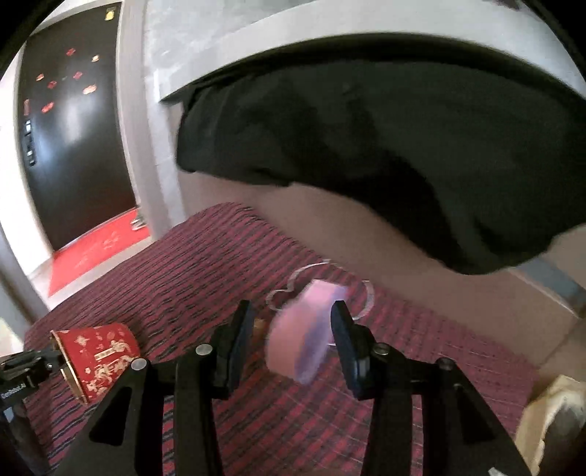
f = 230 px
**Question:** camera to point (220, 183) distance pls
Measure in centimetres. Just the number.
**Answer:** 44.9

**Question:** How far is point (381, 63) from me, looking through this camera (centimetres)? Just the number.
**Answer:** 13.5

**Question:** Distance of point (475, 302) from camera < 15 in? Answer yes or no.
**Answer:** yes

